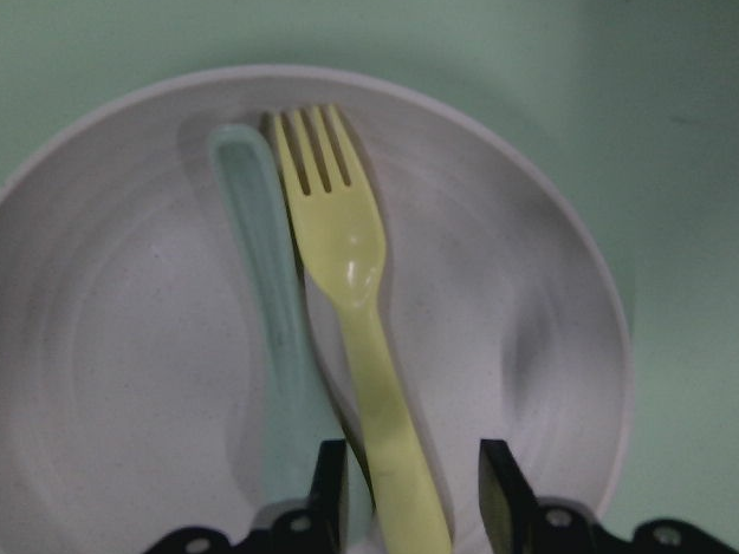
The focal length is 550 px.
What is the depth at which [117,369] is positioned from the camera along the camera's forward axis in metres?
0.173

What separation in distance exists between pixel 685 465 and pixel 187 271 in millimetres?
182

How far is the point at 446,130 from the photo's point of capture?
147 millimetres

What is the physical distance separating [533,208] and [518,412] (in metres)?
0.069

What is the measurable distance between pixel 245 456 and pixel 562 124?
0.474 feet

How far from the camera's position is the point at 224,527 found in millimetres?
189

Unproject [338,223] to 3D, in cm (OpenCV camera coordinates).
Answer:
(-0.9, -1.5, 15.5)

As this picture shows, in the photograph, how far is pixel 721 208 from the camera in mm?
170

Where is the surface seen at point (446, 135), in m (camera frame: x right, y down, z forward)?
(0.021, -0.038, 0.148)

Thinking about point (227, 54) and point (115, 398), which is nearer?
point (227, 54)

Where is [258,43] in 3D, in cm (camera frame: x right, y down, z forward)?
(-3.0, -6.4, 15.1)

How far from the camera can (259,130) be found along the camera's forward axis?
148 mm

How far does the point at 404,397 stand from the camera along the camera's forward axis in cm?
17.9

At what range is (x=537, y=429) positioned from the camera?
18.4 centimetres

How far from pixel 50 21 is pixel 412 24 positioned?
9.7 cm

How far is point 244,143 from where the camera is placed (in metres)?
0.143

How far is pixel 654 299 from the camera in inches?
6.96

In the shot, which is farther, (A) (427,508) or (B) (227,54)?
(A) (427,508)

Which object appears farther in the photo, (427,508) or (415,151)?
(427,508)

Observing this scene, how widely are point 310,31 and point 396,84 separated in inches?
1.08

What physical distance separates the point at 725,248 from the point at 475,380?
9.0 centimetres
